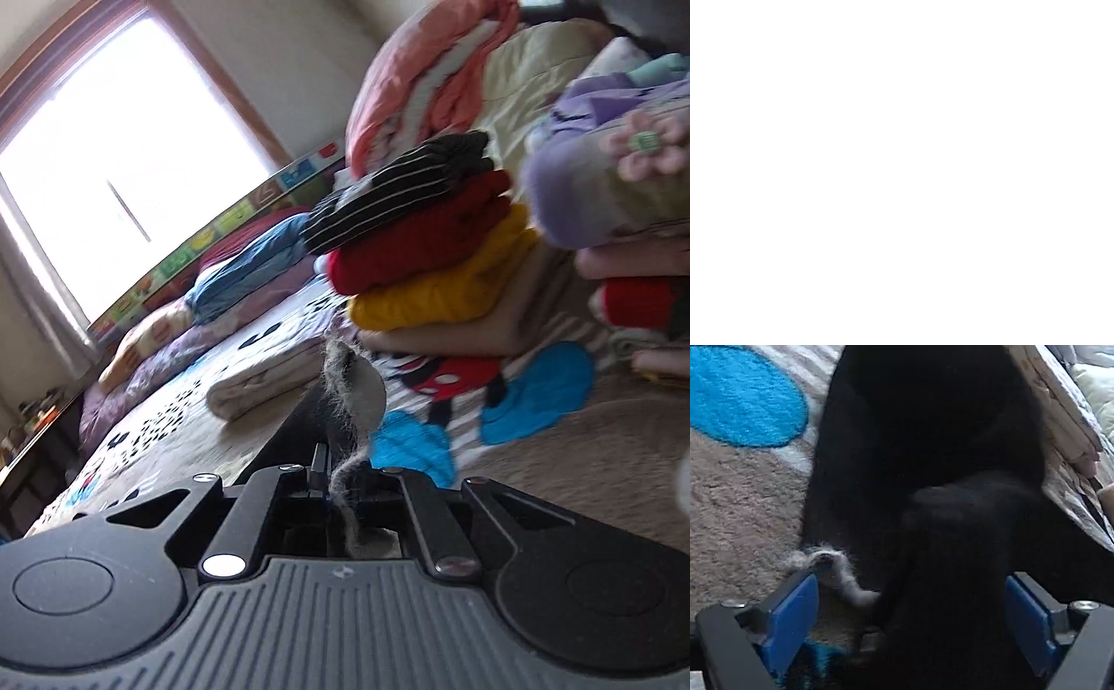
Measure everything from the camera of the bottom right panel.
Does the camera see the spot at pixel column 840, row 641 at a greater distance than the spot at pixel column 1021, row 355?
no
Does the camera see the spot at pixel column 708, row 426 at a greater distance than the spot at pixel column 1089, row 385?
no
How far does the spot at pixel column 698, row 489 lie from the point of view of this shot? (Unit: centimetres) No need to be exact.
18
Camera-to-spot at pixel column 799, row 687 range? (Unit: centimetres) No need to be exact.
16
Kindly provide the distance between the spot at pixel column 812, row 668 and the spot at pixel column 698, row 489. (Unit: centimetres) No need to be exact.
8
